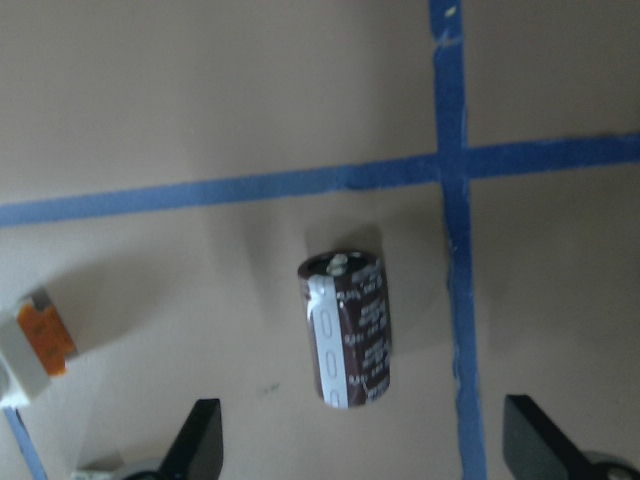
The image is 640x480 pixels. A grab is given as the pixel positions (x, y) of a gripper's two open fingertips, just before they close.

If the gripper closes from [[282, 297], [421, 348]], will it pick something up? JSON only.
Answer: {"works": true}

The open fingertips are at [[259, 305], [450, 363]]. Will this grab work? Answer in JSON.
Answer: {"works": true}

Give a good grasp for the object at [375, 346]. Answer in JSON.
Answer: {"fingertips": [[291, 317], [418, 313]]}

